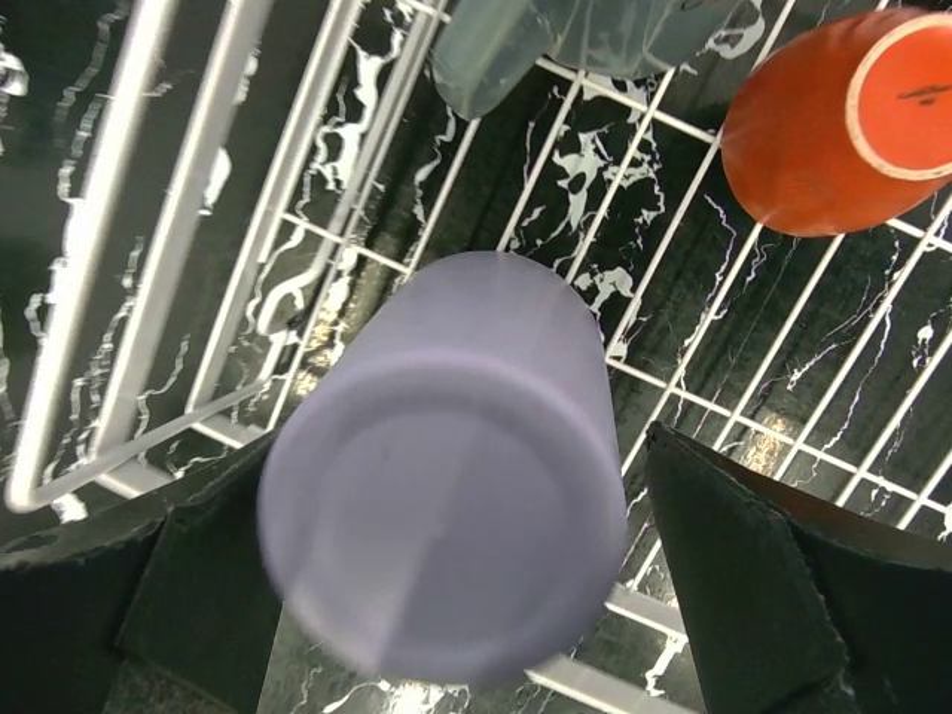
A scan reads the image's pixels row by row starting from the bottom. Which does it reach first, the upside-down lilac cup seen at <446, 506> or the orange cup seen at <826, 119>?

the upside-down lilac cup

If the orange cup seen at <826, 119> stays put and the upside-down lilac cup seen at <446, 506> is nudged so they separate, which way is the upside-down lilac cup seen at <446, 506> nudged, left or right, as the camera sees it?

left

If the robot pushed the upside-down lilac cup seen at <446, 506> sideways toward the orange cup seen at <826, 119>, would it push to the left or right, as seen by the camera?

right

